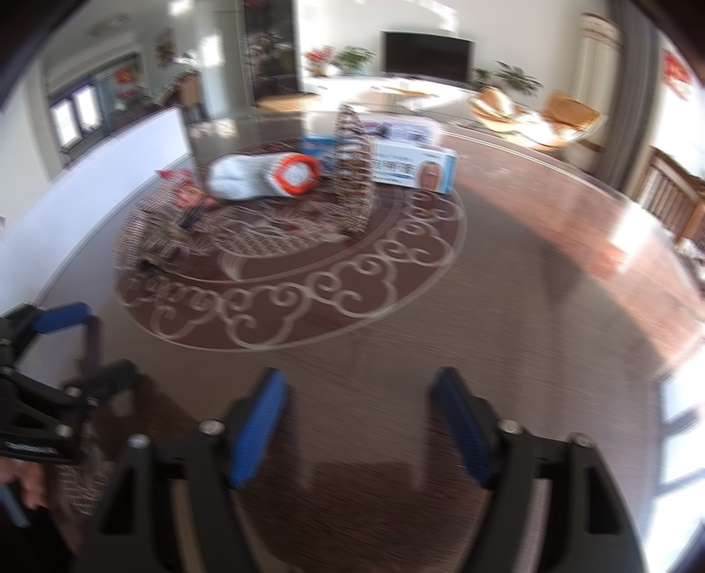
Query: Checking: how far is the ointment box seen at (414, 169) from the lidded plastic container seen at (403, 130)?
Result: about 1.8 inches
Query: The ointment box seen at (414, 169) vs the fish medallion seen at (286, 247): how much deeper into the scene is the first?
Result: about 1.4 inches
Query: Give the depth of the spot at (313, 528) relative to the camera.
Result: about 3.4 inches
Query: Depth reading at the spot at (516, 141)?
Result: about 46.2 inches
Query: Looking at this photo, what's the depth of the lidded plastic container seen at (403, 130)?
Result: about 8.8 inches
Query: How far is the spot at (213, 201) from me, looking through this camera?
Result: about 9.5 inches
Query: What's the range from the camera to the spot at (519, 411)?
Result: about 4.5 inches
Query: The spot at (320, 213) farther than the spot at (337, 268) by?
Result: about 1.5 inches
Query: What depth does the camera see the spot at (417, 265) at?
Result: about 7.0 inches
